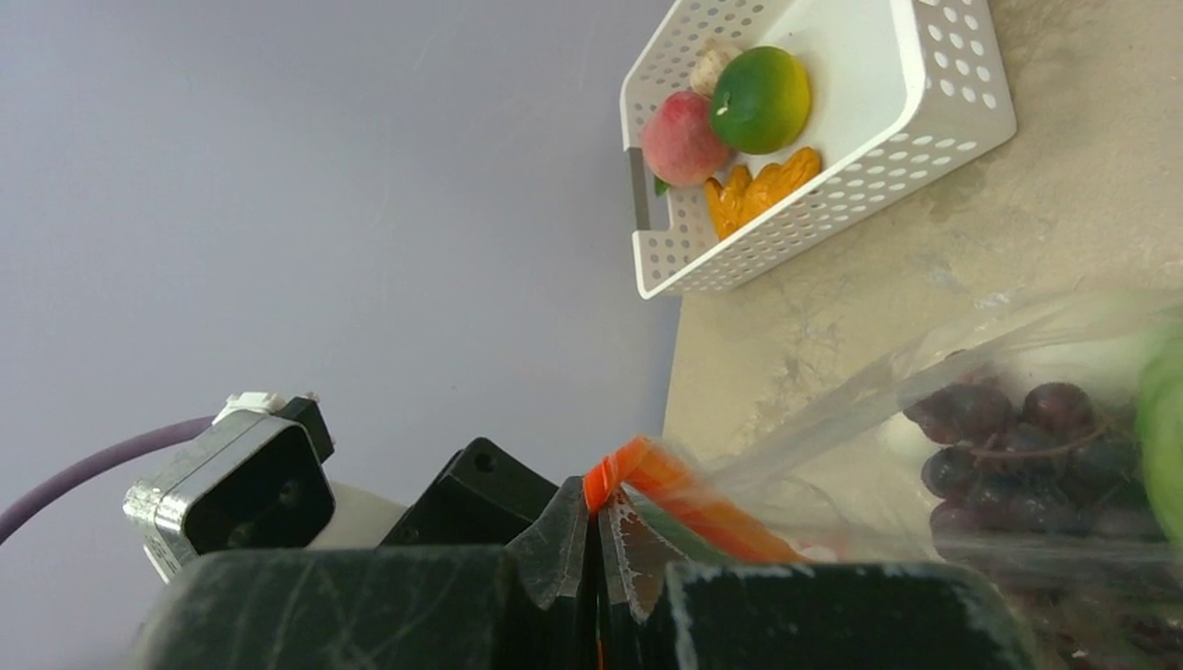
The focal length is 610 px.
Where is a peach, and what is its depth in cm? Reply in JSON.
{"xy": [684, 137], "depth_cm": 48.4}
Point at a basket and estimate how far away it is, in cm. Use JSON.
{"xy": [837, 210], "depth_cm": 36.4}
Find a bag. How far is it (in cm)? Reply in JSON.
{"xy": [893, 377], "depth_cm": 37.6}
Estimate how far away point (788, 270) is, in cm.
46.6
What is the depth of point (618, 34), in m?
0.55
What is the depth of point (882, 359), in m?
0.38
